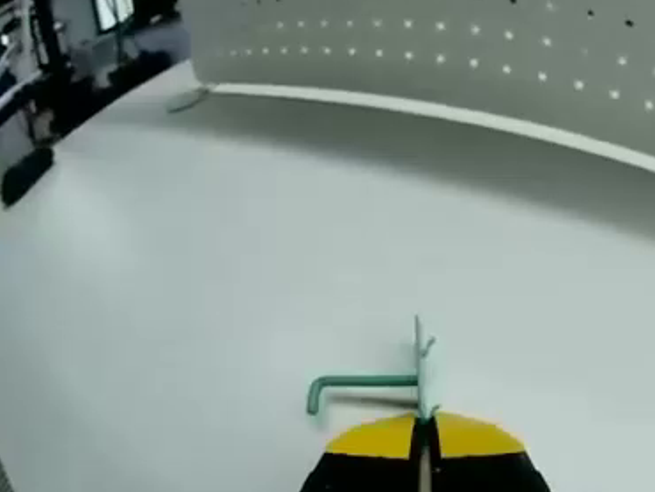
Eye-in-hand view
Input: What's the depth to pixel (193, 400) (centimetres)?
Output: Depth: 14.2 cm.
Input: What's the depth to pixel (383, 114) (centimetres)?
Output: Depth: 29.2 cm.
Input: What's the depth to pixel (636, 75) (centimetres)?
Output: Depth: 15.9 cm.
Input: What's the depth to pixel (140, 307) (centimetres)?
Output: Depth: 18.7 cm.
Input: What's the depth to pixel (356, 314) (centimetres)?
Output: Depth: 15.9 cm.
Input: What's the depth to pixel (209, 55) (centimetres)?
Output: Depth: 38.4 cm.
